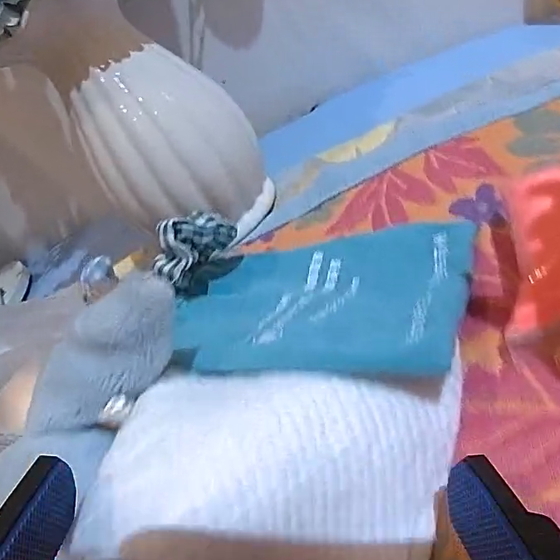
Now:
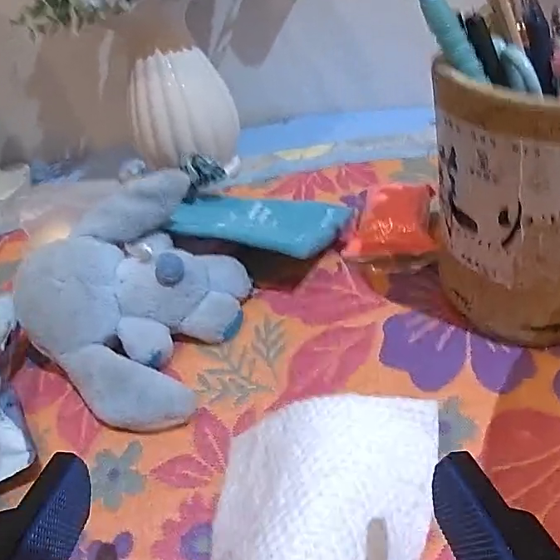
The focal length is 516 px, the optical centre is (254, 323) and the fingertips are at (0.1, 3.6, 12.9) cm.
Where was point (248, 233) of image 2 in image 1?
[326, 356]
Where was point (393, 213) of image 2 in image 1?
out of view
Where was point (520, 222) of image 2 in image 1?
out of view
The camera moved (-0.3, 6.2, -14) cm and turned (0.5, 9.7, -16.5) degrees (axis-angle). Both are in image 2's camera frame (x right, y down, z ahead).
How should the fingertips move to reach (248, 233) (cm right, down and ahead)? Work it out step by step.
Match in image 1: (326, 356)
Lens distortion: small
Without the rotation = (326, 356) rotated by (-0.5, -9.7, 16.5) degrees = (227, 367)
Parallax in y = 367 - 233 = 134 px
Pixels from centre = 367 - 323 = 44 px
Depth = (focal length × move down - pixels from centre × move ahead) / parallax = (516 × 6.2 - 44 × (-14)) / 134 = (3199.2 - (-616)) / 134 = 3815.2 / 134 = 28.5 cm
Right of the camera = (x - centre x) × depth / focal length = (248 - 254) × 28.5 / 516 = -0.3 cm
Down from the camera = (y - centre y) × depth / focal length = (233 - 323) × 28.5 / 516 = -5.0 cm
Offset = (right, down, depth) - fingertips = (-0.3, -5.0, 28.5) - (0.1, 3.6, 12.9) = (-0.4, -8.6, 15.6) cm
Between the fingers? no
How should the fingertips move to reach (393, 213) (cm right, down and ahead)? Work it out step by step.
Match in image 1: out of view, so can't triangulate
Estimated depth ≈ 28.6 cm
Right of the camera ≈ 8.0 cm
Down from the camera ≈ -6.4 cm
Offset = (right, down, depth) - fingertips = (8.0, -6.4, 28.6) - (0.1, 3.6, 12.9) = (7.9, -10.0, 15.7) cm
Between the fingers? no
